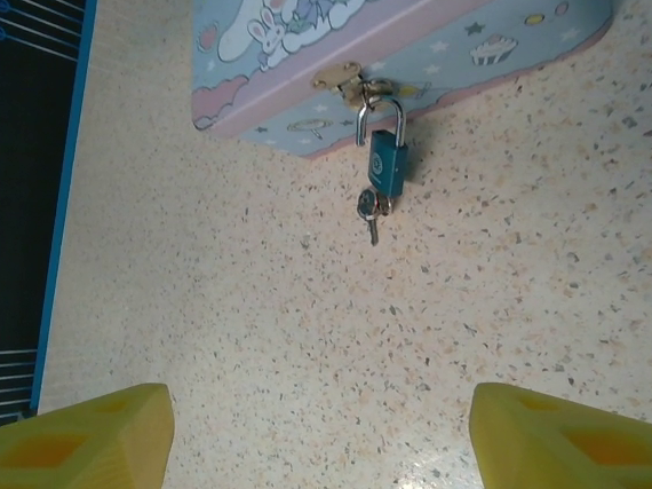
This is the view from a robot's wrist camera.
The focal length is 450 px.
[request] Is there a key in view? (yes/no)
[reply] yes
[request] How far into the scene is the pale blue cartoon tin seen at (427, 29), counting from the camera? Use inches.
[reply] 5.9
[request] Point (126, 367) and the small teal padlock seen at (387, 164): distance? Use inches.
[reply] 13.3
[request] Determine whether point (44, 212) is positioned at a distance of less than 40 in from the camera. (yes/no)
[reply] yes
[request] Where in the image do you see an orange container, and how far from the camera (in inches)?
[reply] not in the image
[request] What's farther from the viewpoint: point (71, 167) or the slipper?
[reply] not in the image
